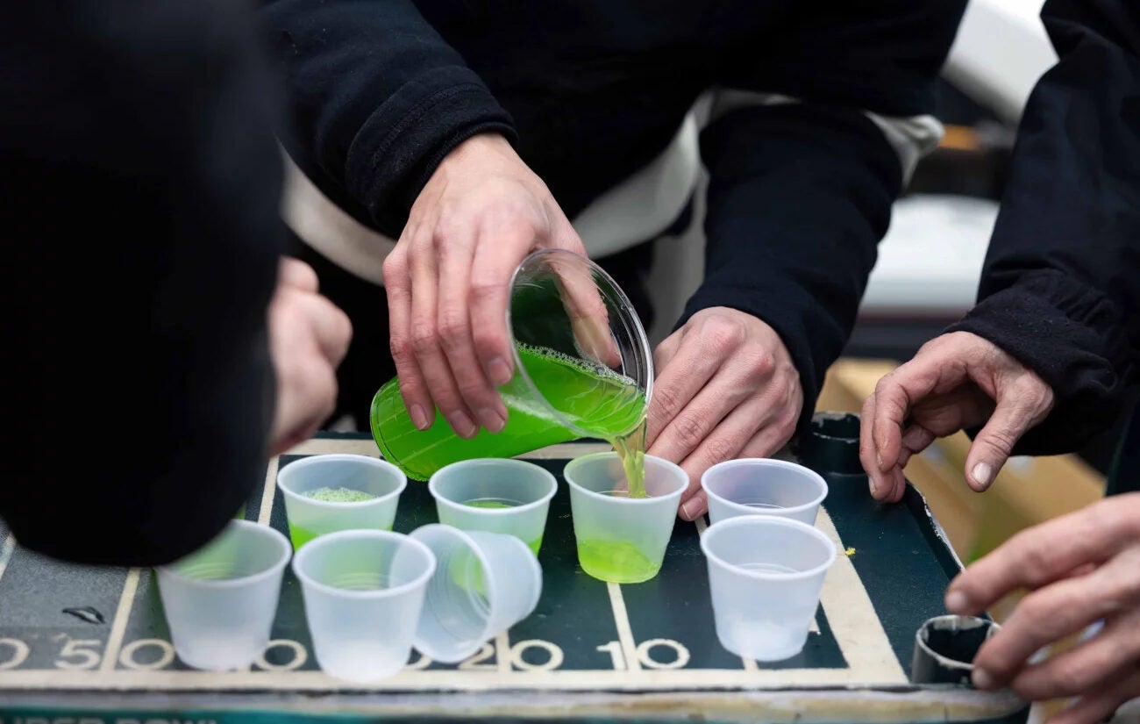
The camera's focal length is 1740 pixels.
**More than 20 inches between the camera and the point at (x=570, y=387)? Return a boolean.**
true

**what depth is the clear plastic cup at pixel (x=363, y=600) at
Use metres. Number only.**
0.752

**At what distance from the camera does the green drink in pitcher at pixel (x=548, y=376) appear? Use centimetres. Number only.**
90.1

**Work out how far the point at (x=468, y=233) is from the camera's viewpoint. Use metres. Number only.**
0.855

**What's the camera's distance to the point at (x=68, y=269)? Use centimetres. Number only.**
63.8

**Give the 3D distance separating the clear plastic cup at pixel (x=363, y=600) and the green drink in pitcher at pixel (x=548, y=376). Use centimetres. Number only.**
19.4

